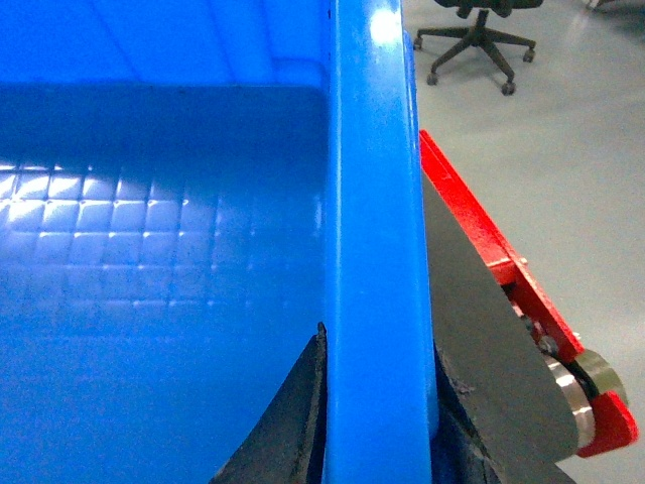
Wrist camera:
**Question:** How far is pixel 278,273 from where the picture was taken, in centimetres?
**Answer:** 23.2

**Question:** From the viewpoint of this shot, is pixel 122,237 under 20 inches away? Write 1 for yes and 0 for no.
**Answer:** 1

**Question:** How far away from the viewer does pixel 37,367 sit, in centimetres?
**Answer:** 22.1

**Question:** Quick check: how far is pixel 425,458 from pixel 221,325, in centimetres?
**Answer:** 17.7

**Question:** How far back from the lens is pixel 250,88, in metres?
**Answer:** 0.251

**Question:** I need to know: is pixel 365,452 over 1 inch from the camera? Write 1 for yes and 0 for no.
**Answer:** 1

